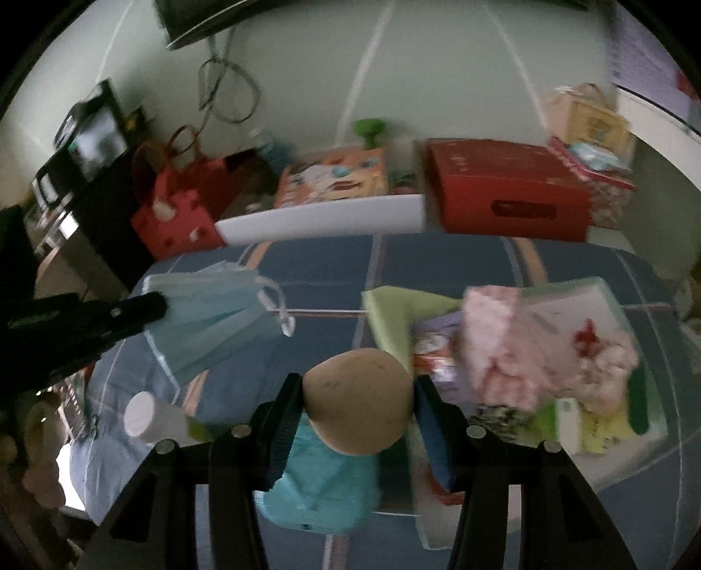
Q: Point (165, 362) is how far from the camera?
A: 14.2 cm
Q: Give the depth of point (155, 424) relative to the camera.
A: 17.6 cm
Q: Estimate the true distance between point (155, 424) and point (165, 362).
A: 9.5 cm
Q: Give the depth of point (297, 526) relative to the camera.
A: 12.8 cm
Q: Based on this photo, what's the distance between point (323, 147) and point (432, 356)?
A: 63.5 cm
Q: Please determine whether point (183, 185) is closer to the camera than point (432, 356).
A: nope
